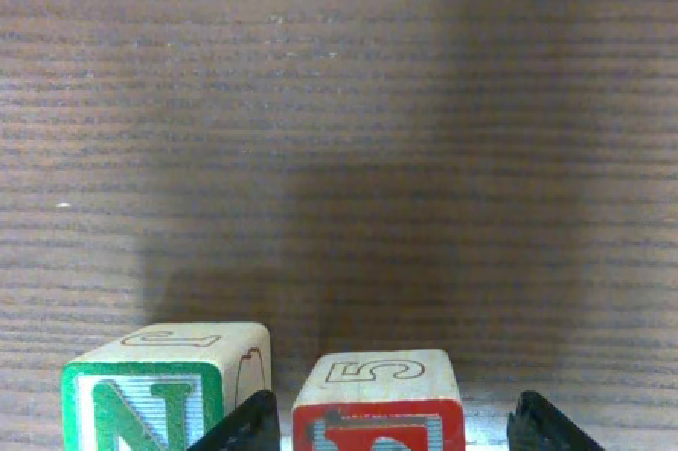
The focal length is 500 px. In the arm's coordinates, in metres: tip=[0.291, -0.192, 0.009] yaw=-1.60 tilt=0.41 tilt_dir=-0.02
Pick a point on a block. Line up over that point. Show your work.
Block: pixel (378, 415)
Where the gripper would land: (386, 421)
Error right in the picture: about -0.001 m
Error up in the picture: about 0.005 m
Picture right, in the arm's axes = (cos(yaw), sin(yaw)) = (cos(-1.60), sin(-1.60)) = (-0.029, -1.000)
Picture up, in the arm's axes = (-sin(yaw), cos(yaw)) = (1.000, -0.029)
Move = error right * picture right + error up * picture up = -0.001 * (-0.029, -1.000) + 0.005 * (1.000, -0.029) = (0.005, 0.001) m
Goal = tip + move = (0.291, -0.192) + (0.005, 0.001) = (0.296, -0.191) m
Length of the move = sqrt(0.005^2 + 0.001^2) = 0.005 m
Lined up to begin with (within 0.02 m)? 0.005 < 0.02, so yes
